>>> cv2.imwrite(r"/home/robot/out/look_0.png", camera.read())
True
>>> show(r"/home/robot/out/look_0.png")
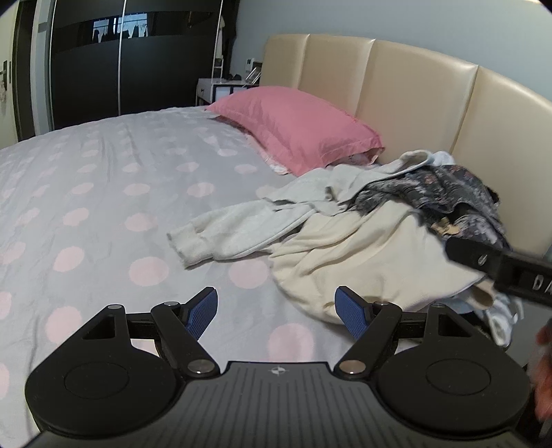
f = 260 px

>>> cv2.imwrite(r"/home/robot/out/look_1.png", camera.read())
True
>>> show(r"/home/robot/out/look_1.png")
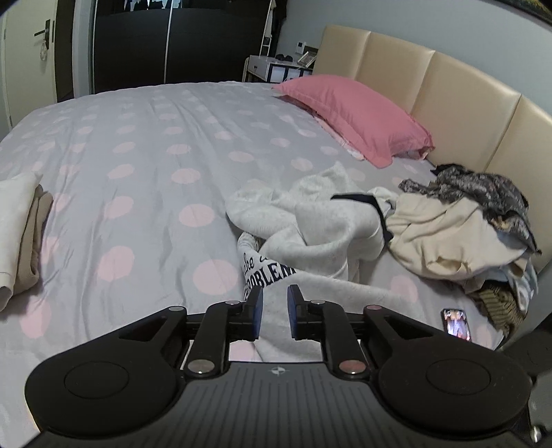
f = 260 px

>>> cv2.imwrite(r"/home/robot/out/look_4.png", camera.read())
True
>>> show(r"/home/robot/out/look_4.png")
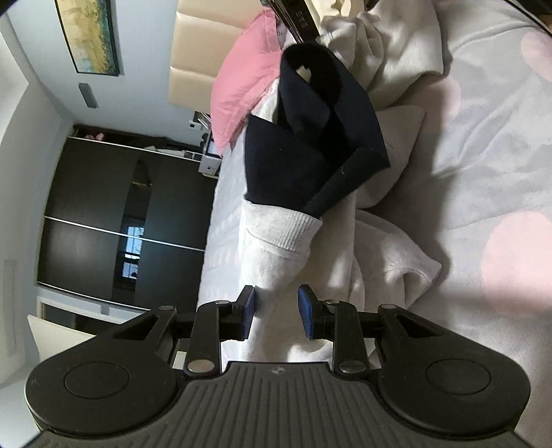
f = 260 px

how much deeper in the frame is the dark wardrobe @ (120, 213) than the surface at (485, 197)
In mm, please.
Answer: That's about 2159 millimeters.
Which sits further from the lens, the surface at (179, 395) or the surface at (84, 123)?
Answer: The surface at (84, 123) is deeper.
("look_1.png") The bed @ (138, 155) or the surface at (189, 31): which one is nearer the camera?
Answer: The closer one is the bed @ (138, 155).
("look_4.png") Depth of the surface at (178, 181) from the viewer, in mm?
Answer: The surface at (178, 181) sits about 2540 millimeters away.
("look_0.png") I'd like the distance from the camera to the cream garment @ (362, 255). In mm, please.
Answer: Depth: 374 millimeters.
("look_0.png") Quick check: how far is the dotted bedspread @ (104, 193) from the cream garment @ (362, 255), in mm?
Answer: Just about 633 millimeters.
